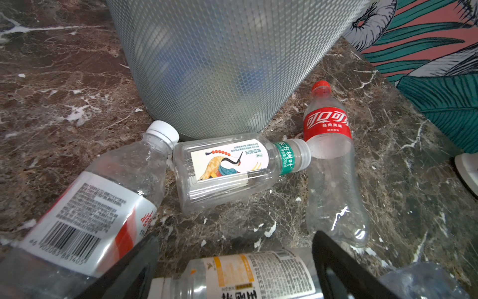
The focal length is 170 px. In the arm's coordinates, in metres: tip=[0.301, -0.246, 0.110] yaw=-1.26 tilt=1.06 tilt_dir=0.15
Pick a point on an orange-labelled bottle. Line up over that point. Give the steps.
Orange-labelled bottle: pixel (246, 274)
Where the gripper would land: (206, 250)
Gap right in the picture ≈ 0.024 m
Gap up in the picture ≈ -0.017 m
Picture right, in the arm's axes = (cos(yaw), sin(yaw)) = (cos(-1.26), sin(-1.26)) = (0.306, -0.952)
Picture up, in the arm's axes = (-sin(yaw), cos(yaw)) = (0.952, 0.306)
Move = gap right × picture right + gap up × picture up = 0.024 × (0.306, -0.952) + (-0.017) × (0.952, 0.306) = (-0.009, -0.028) m
Goal = tip + move = (0.301, -0.246) + (-0.009, -0.028) = (0.292, -0.274) m
Distance to move = √((-0.009)² + (-0.028)²) = 0.029 m
Lined up already (within 0.02 m)? 0.029 ≥ 0.02, so no
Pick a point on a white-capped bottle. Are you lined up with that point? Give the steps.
White-capped bottle: pixel (98, 207)
Where the gripper would land: (206, 250)
Gap right in the picture ≈ -0.084 m
Gap up in the picture ≈ 0.021 m
Picture right, in the arm's axes = (cos(yaw), sin(yaw)) = (cos(-1.26), sin(-1.26)) = (0.306, -0.952)
Picture up, in the arm's axes = (-sin(yaw), cos(yaw)) = (0.952, 0.306)
Move = gap right × picture right + gap up × picture up = -0.084 × (0.306, -0.952) + 0.021 × (0.952, 0.306) = (-0.006, 0.086) m
Goal = tip + move = (0.301, -0.246) + (-0.006, 0.086) = (0.295, -0.160) m
Distance to move = √((-0.006)² + 0.086²) = 0.086 m
Lined up (within 0.02 m)? 0.086 ≥ 0.02, so no
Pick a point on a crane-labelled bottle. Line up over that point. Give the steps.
Crane-labelled bottle: pixel (233, 166)
Where the gripper would land: (206, 250)
Gap right in the picture ≈ 0.010 m
Gap up in the picture ≈ 0.061 m
Picture right, in the arm's axes = (cos(yaw), sin(yaw)) = (cos(-1.26), sin(-1.26)) = (0.306, -0.952)
Picture up, in the arm's axes = (-sin(yaw), cos(yaw)) = (0.952, 0.306)
Move = gap right × picture right + gap up × picture up = 0.010 × (0.306, -0.952) + 0.061 × (0.952, 0.306) = (0.061, 0.009) m
Goal = tip + move = (0.301, -0.246) + (0.061, 0.009) = (0.362, -0.237) m
Distance to move = √(0.061² + 0.009²) = 0.062 m
Lined up already (within 0.02 m)? 0.062 ≥ 0.02, so no
